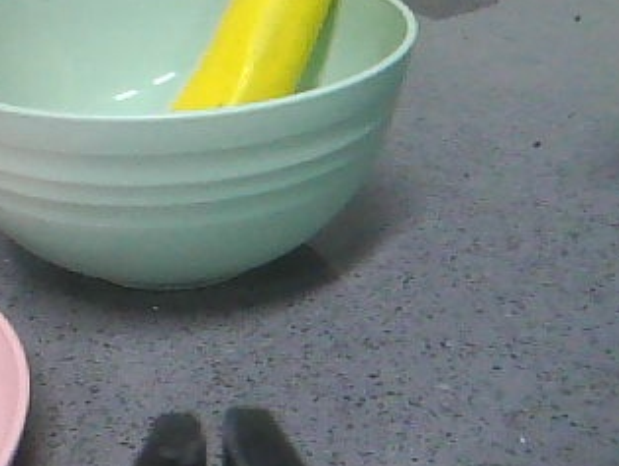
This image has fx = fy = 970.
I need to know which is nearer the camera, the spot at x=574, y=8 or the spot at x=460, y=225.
the spot at x=460, y=225
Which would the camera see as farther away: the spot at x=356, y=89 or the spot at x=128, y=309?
the spot at x=128, y=309
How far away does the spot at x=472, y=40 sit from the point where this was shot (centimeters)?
about 67.7 cm
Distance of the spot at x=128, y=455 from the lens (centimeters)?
about 30.0 cm
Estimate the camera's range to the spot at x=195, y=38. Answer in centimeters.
about 46.9 cm
